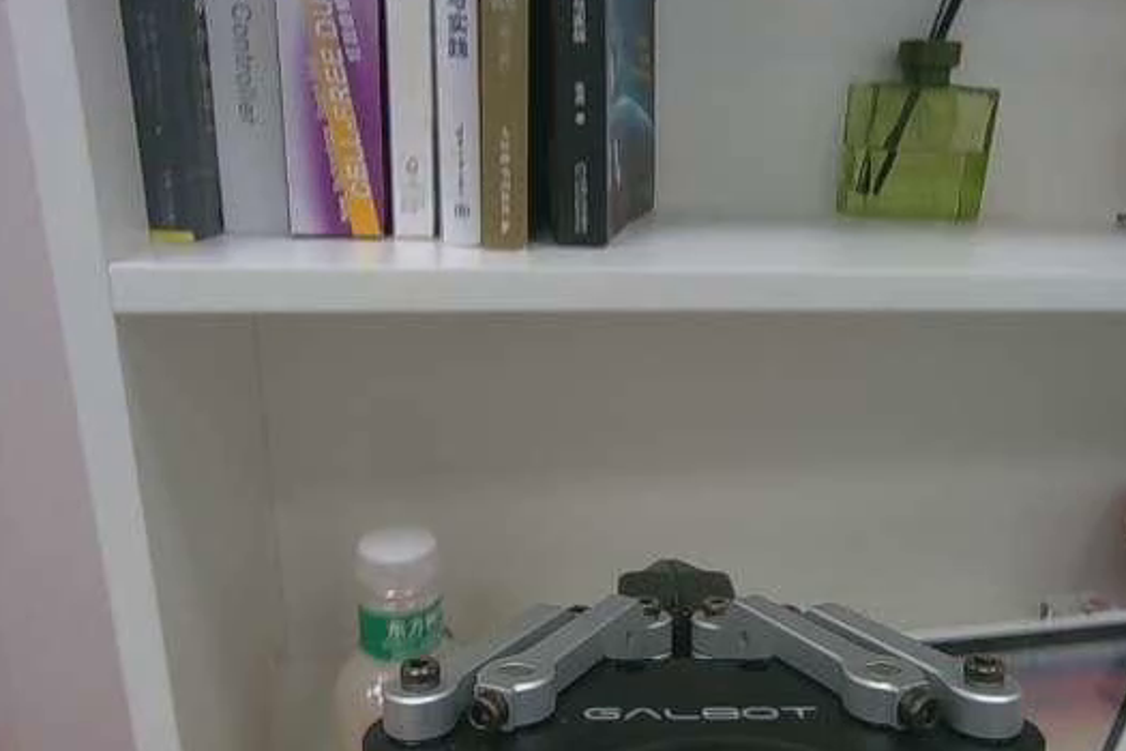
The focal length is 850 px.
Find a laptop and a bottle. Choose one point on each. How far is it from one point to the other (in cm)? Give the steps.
Laptop: at (1082, 668), depth ≈ 35.9 cm
Bottle: at (919, 134), depth ≈ 56.6 cm
Offset across the image ≈ 29.2 cm
Depth offset = 56.6 − 35.9 = 20.7 cm
Distance = √(offset across the image² + depth offset²) = √(29.2² + 20.7²) = 35.8 cm
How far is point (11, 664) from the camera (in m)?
0.596
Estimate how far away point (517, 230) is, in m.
0.371
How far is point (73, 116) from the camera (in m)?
0.287
